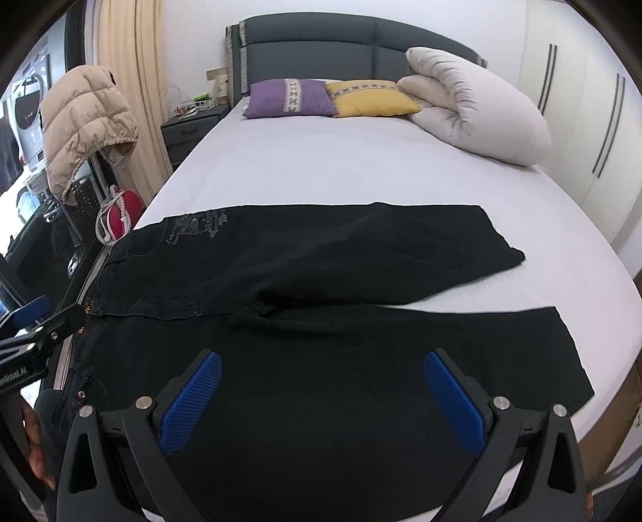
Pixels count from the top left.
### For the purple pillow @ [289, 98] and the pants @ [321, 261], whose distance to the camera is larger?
The purple pillow is the more distant one.

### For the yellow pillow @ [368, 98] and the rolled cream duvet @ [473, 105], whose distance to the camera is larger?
The yellow pillow is the more distant one.

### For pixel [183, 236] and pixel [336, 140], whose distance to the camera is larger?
Pixel [336, 140] is the more distant one.

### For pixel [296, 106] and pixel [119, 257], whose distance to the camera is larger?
Pixel [296, 106] is the more distant one.

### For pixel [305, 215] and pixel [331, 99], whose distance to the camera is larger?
Pixel [331, 99] is the more distant one.

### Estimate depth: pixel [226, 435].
Its depth is about 6.8 inches.

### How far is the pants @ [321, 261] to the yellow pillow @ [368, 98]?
42.6 inches or so.

